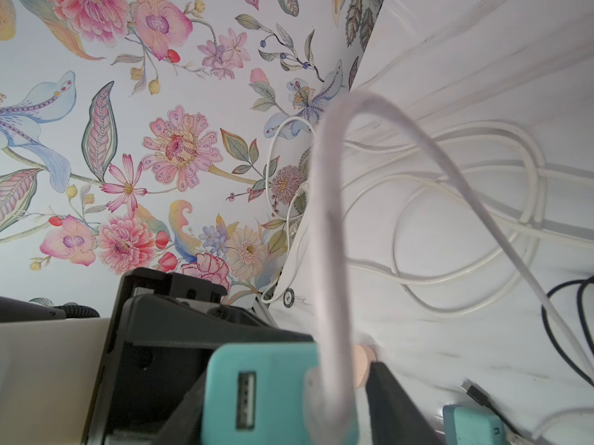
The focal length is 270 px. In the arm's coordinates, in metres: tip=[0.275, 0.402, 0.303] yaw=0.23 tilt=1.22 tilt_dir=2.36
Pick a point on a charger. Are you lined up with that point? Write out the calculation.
Charger: at (266, 409)
Where the gripper would land, going straight down: (555, 381)
Offset right in the image ≈ 0.018 m (as if seen from straight overhead; perspective puts the point's pixel left of the landing spot)
Offset up in the image ≈ -0.004 m
Image right, in the arm's axes = (cos(yaw), sin(yaw)) = (cos(0.23), sin(0.23)) = (0.974, 0.228)
Image up, in the arm's axes = (-sin(yaw), cos(yaw)) = (-0.228, 0.974)
Move = offset right × image right + offset up × image up = 0.018 × (0.974, 0.228) + (-0.004) × (-0.228, 0.974) = (0.018, 0.000) m
New position = tip + move = (0.275, 0.402) + (0.018, 0.000) = (0.293, 0.402) m
Distance to move = √(0.018² + 0.000²) = 0.018 m
Lined up (within 0.02 m)? 0.018 < 0.02, so yes
